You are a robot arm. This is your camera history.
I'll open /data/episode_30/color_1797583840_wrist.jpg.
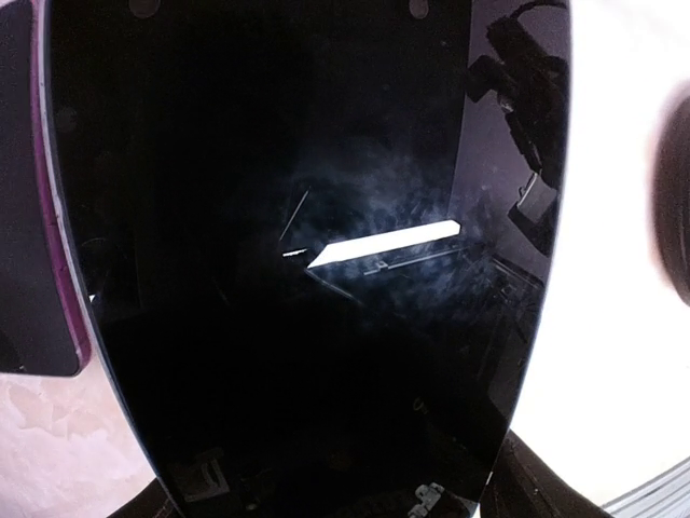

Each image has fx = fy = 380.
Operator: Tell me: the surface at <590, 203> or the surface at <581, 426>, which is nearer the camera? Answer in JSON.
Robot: {"value": "surface at <590, 203>"}
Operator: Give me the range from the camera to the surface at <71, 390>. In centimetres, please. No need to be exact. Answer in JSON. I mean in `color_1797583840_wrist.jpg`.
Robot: {"value_cm": 13}
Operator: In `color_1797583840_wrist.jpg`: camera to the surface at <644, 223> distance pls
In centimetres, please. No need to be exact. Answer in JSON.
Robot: {"value_cm": 13}
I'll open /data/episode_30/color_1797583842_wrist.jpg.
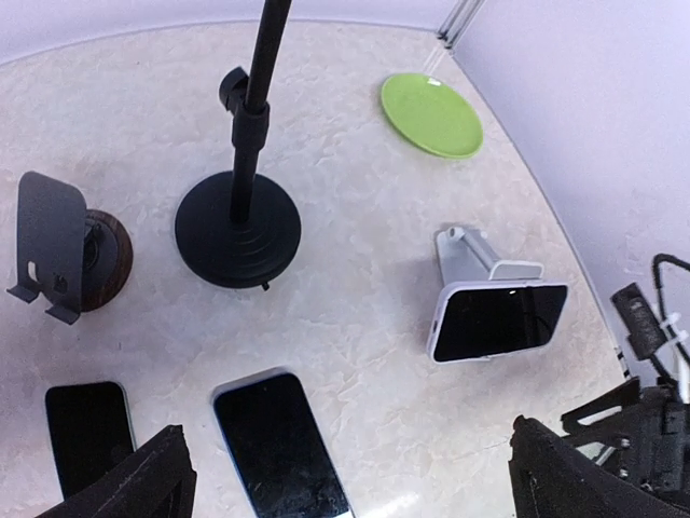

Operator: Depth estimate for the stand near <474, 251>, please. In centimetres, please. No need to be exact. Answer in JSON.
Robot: {"value_cm": 35}
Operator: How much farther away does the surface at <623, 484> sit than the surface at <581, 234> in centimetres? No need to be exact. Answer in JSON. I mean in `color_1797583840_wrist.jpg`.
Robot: {"value_cm": 5}
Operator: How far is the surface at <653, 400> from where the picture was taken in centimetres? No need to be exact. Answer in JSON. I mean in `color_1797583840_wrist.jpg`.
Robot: {"value_cm": 17}
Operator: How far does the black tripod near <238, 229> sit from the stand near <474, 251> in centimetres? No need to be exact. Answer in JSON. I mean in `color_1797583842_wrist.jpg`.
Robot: {"value_cm": 22}
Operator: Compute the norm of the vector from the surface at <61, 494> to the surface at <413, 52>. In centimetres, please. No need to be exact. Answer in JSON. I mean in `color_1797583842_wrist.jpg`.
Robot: {"value_cm": 70}
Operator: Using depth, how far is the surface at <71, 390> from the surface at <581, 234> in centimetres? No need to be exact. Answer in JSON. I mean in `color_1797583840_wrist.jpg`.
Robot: {"value_cm": 22}
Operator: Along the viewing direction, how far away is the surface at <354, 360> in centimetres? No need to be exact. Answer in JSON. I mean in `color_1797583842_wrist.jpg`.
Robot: {"value_cm": 32}
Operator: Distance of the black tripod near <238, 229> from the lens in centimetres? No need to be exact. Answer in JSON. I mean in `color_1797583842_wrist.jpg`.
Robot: {"value_cm": 31}
